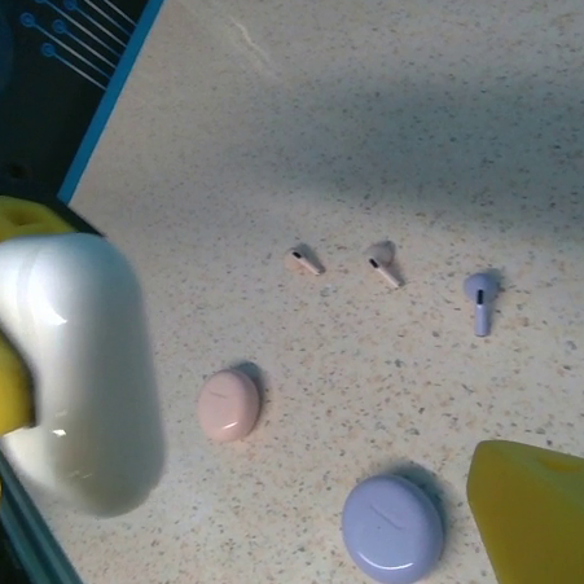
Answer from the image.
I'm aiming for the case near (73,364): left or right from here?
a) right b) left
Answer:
b
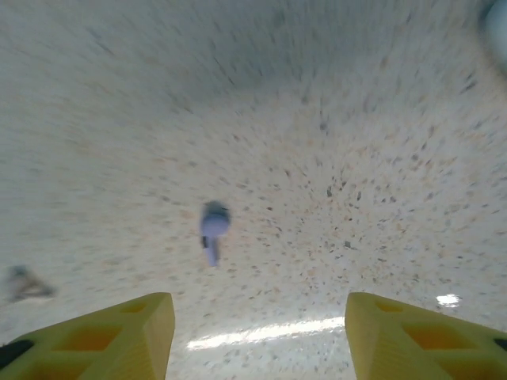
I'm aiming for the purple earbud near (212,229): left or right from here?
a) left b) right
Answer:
a
